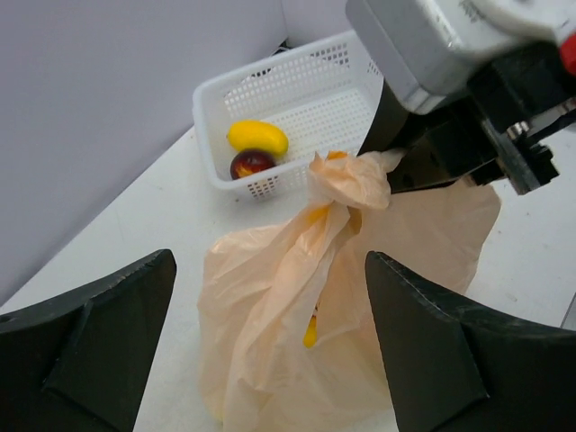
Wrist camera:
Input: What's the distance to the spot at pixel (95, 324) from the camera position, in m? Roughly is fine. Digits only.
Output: 0.09
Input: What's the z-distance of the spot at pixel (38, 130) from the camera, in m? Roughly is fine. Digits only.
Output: 0.54
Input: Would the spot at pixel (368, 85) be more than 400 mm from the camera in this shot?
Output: yes
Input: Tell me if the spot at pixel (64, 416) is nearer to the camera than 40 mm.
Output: no
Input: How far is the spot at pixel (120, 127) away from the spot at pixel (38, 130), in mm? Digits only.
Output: 134
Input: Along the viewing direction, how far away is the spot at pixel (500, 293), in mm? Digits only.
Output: 455
